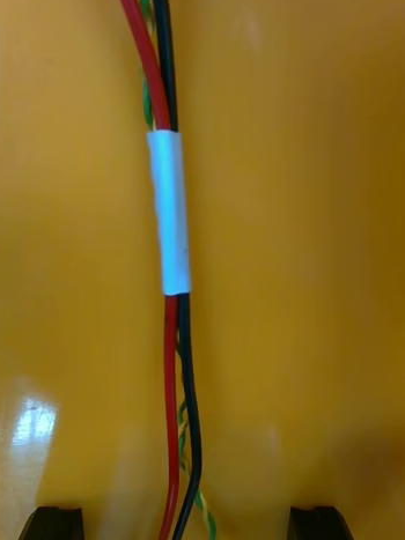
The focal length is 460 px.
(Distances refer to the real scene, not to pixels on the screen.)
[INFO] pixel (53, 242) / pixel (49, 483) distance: 5.3 cm
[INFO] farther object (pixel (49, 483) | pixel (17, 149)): Pixel (49, 483)
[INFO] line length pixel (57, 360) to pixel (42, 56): 4.8 cm
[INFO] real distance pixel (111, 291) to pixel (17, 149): 2.6 cm
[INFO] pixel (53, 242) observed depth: 7.1 cm
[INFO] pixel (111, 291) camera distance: 7.5 cm
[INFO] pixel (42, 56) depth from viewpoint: 6.1 cm
